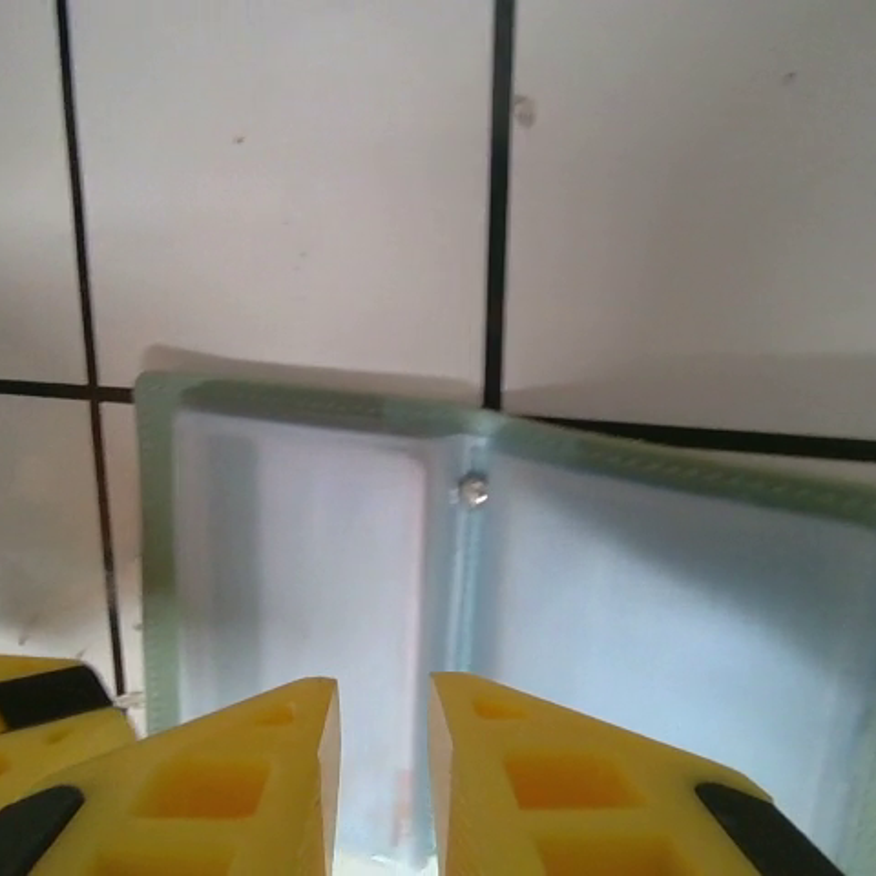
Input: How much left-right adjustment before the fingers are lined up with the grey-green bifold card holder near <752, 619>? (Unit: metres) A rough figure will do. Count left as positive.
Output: -0.07
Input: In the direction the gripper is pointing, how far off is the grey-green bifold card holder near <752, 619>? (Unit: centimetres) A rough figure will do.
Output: 3
